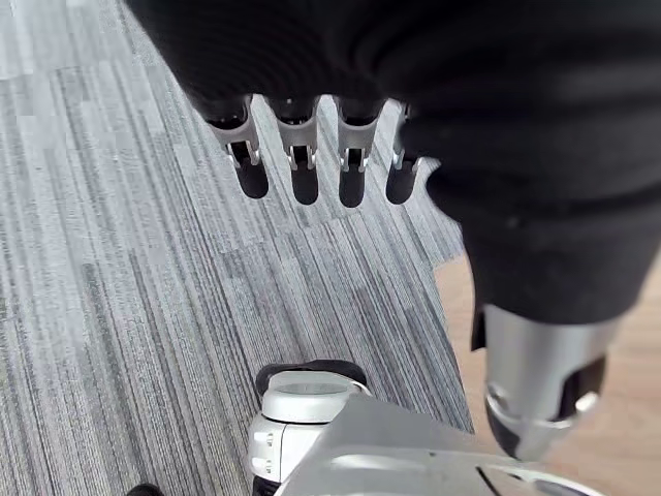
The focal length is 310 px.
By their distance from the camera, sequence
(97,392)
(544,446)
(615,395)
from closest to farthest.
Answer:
(544,446), (615,395), (97,392)

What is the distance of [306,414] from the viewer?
26.3 centimetres

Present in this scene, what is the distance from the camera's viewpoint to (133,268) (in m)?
0.547

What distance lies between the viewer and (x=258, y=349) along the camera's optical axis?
556mm

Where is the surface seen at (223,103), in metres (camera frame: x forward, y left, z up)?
(0.103, 0.038, 0.050)

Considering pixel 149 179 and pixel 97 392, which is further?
pixel 149 179

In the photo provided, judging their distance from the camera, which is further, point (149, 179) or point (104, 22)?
point (104, 22)

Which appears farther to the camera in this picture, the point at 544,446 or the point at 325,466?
the point at 325,466

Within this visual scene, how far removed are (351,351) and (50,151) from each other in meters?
0.660

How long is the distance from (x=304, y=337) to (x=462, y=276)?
29.7 cm

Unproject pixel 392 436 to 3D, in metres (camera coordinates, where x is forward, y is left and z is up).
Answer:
(0.179, -0.030, -0.102)

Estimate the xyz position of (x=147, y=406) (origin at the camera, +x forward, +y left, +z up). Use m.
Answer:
(0.500, 0.306, -0.237)

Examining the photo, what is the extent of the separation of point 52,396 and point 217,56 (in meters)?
0.635

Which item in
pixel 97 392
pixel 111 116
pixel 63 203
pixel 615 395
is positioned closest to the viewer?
pixel 615 395

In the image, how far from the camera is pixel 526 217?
47 millimetres

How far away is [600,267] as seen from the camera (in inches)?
1.85

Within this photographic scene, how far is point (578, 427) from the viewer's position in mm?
343

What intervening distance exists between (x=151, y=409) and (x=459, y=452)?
52.3 cm

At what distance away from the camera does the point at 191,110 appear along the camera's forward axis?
0.648m

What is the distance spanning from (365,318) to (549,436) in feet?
1.806

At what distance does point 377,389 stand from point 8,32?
1011mm

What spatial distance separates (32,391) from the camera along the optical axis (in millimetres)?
472

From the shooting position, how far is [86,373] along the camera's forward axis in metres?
0.493
